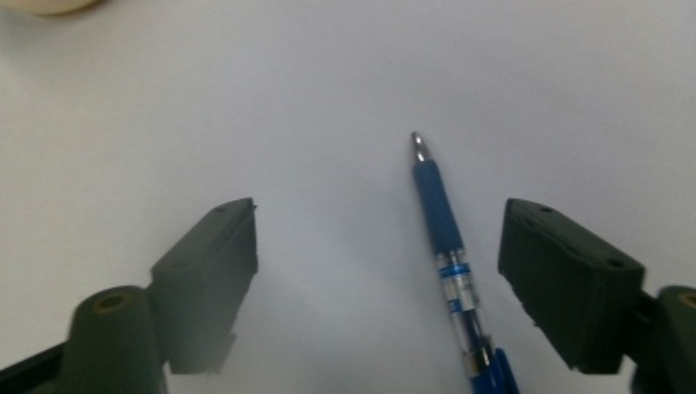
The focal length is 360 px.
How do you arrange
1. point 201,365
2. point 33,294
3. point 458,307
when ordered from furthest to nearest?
point 33,294 > point 458,307 > point 201,365

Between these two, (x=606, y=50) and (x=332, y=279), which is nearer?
(x=332, y=279)

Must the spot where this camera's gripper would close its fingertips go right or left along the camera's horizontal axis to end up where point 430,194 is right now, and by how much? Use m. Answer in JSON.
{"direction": "right", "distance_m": 0.025}

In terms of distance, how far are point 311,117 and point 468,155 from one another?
0.075 m

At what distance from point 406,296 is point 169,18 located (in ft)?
0.657

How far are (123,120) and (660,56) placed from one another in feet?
0.853

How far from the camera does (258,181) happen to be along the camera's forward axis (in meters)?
0.163

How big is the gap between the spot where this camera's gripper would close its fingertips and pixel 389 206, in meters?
0.041

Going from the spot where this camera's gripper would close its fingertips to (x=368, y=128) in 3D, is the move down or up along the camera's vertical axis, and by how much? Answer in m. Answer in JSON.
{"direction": "up", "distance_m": 0.038}

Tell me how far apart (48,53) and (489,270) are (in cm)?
26.4

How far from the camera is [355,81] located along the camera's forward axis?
17.6 cm

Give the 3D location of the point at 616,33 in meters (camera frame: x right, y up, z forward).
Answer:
(0.127, 0.077, 0.168)

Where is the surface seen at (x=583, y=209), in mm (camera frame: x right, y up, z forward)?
(95, -5, 143)

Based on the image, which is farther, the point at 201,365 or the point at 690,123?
the point at 690,123

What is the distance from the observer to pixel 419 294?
13.9 cm

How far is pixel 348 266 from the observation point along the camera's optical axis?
0.145 meters

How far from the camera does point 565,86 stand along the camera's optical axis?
16.2 cm

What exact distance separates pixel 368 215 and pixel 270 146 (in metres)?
0.058

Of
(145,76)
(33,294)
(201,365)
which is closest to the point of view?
(201,365)

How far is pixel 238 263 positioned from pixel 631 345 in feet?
0.267

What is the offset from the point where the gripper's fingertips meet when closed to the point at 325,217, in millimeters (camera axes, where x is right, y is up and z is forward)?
(-18, -2, 41)

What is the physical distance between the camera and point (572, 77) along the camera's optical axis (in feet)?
0.533

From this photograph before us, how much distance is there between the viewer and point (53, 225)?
16.8 cm

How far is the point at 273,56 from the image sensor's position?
0.187m

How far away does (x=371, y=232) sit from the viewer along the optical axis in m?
0.149

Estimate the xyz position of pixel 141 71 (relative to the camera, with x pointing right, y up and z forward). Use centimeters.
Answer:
(-11.2, 6.8, 19.3)

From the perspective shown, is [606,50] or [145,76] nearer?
[606,50]
